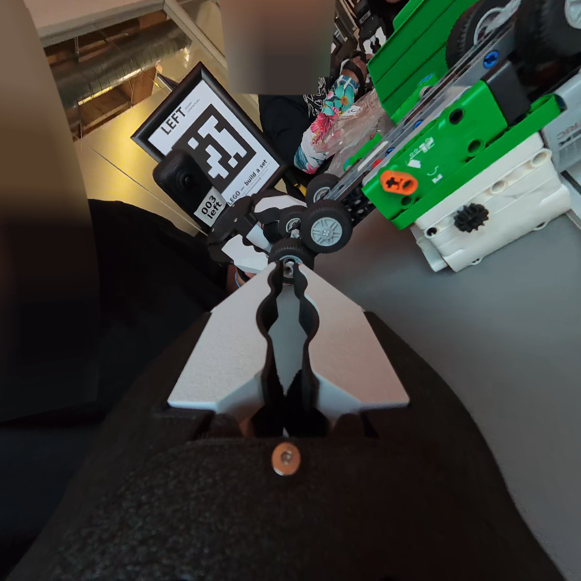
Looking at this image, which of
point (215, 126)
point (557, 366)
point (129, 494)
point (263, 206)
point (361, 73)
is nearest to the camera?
point (129, 494)

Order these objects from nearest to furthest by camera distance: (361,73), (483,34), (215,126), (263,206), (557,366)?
(557,366) → (483,34) → (263,206) → (215,126) → (361,73)

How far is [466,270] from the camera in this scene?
0.501 feet

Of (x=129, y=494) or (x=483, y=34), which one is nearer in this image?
(x=129, y=494)

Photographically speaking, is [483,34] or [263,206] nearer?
[483,34]

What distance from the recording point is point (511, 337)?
114mm

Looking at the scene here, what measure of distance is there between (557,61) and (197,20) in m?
4.385

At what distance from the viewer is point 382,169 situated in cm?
12.1

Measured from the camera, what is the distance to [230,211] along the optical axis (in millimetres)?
297

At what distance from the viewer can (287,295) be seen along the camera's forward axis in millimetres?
342

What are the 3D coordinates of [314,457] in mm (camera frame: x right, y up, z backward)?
(5, -34, -50)

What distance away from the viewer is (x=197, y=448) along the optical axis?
0.051 m

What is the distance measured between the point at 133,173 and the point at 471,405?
2339mm

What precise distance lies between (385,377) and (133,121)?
263.5cm

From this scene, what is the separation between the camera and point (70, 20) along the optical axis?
177.7cm

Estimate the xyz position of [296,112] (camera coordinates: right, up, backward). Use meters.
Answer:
(0.022, 0.636, -0.870)

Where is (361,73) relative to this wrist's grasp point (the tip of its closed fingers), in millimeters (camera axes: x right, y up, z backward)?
(235, 701, -653)

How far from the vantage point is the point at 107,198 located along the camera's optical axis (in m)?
1.750

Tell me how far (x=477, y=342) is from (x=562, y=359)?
0.030m

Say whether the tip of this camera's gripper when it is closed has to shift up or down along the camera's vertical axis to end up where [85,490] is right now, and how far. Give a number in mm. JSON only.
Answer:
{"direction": "down", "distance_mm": 55}

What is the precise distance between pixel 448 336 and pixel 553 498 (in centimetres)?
7.1

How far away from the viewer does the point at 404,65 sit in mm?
315

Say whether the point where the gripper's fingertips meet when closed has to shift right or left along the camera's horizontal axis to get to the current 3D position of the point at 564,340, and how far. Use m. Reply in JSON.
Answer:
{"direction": "right", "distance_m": 0.113}

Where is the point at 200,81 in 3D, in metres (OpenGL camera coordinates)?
(-0.216, 0.501, -0.584)

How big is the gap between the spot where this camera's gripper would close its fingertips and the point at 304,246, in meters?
0.016

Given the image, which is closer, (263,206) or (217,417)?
(217,417)

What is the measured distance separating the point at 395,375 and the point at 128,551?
0.220ft
